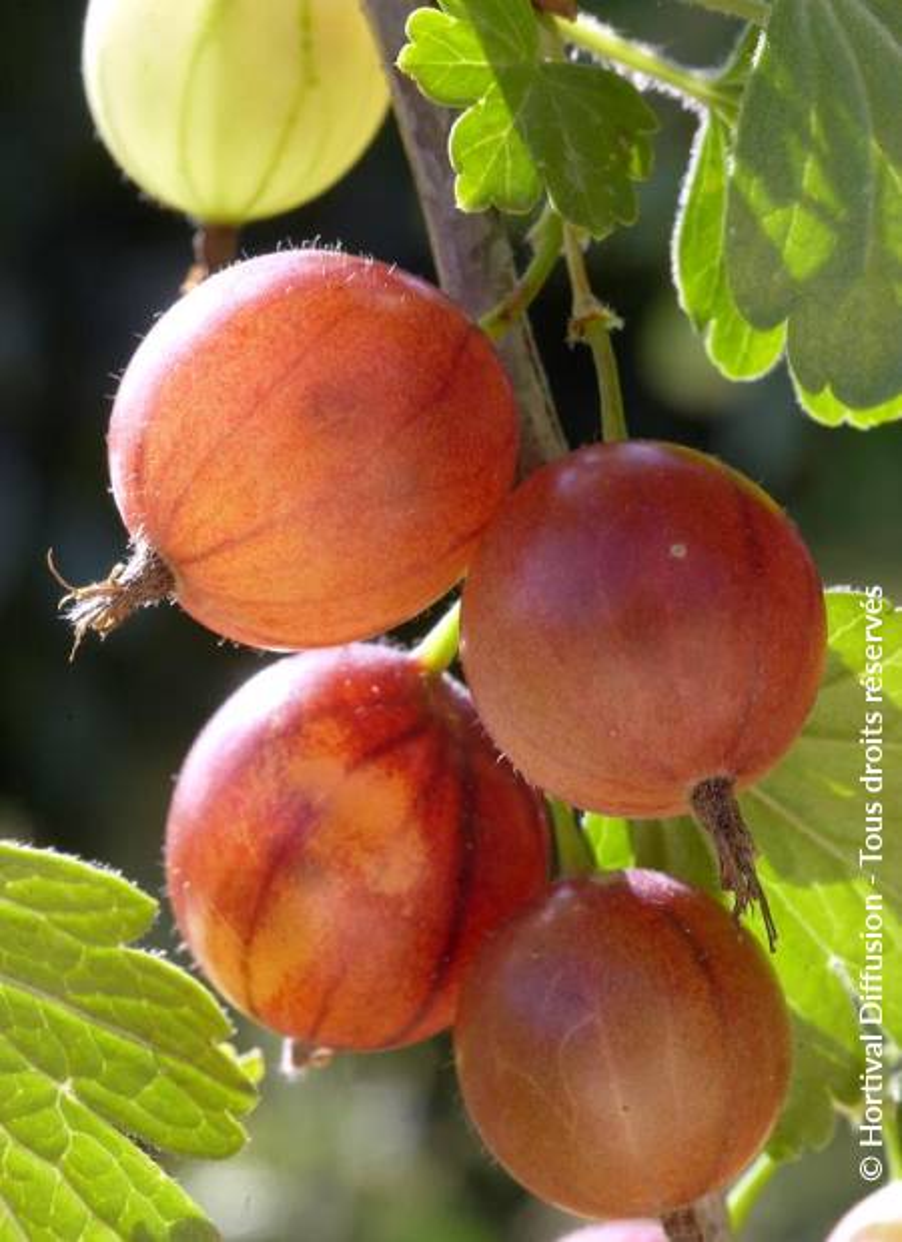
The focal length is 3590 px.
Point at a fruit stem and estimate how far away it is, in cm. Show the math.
Pixel: (596, 335)
Edges: (568, 223), (620, 439)
Size in the image = sqrt((620 - 568)**2 + (439 - 223)**2) = 222 px
Real size ~ 1.2 cm
Distance from the camera = focal length * real size / size in the image = 3590 * 1.2 / 222 = 19.4 cm
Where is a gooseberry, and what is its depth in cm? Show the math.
Pixel: (644, 638)
Edges: (576, 453), (740, 906)
Size in the image = sqrt((740 - 576)**2 + (906 - 453)**2) = 482 px
Real size ~ 2.5 cm
Distance from the camera = focal length * real size / size in the image = 3590 * 2.5 / 482 = 18.6 cm
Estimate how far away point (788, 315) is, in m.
0.19
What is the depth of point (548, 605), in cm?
18.2
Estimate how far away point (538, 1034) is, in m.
0.19
